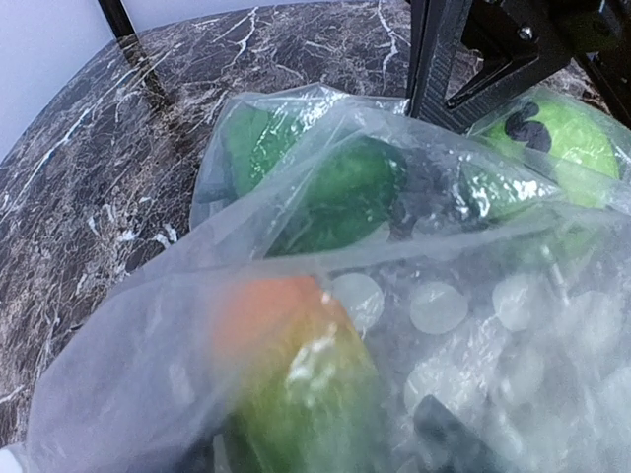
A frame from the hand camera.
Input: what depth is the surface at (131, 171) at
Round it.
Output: 24 centimetres
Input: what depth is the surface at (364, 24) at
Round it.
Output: 32 centimetres
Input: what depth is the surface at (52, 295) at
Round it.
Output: 19 centimetres
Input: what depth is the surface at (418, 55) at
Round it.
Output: 11 centimetres
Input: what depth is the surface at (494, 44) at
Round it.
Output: 11 centimetres
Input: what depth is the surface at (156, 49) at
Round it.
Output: 38 centimetres
